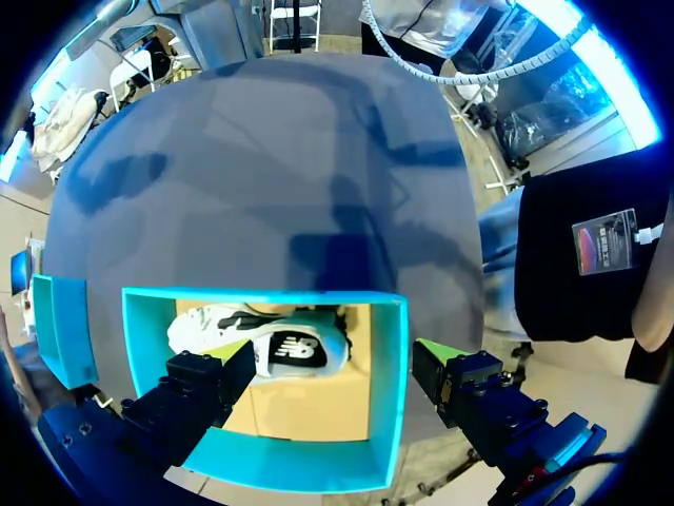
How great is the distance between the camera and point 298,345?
0.296m

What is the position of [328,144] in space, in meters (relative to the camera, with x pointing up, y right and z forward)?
(0.217, -0.014, 0.390)

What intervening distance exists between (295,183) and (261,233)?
0.106 metres

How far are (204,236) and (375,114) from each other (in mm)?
428

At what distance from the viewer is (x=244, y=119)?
390 millimetres

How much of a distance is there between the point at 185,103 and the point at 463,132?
1.799 meters

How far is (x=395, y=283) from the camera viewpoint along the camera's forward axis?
0.364 m

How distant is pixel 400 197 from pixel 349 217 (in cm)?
10.5

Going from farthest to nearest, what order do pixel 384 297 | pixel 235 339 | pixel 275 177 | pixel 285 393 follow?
pixel 275 177, pixel 285 393, pixel 235 339, pixel 384 297

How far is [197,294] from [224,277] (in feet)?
0.485

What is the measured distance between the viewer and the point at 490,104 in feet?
4.058

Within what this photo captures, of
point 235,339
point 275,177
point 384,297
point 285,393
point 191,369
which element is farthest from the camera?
point 275,177

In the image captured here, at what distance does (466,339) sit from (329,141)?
468mm

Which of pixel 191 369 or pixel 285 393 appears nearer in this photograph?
pixel 191 369

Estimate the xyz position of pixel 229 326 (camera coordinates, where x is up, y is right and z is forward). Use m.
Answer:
(-0.092, -0.143, 0.266)

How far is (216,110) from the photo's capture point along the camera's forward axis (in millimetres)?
392

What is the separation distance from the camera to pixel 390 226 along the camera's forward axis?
0.376m

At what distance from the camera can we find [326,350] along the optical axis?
231 mm

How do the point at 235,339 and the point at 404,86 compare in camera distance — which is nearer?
the point at 235,339

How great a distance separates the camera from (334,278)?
0.359 metres

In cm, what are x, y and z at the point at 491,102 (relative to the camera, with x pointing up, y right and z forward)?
(137.5, 137.9, 123.7)

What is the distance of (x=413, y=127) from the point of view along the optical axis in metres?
0.410
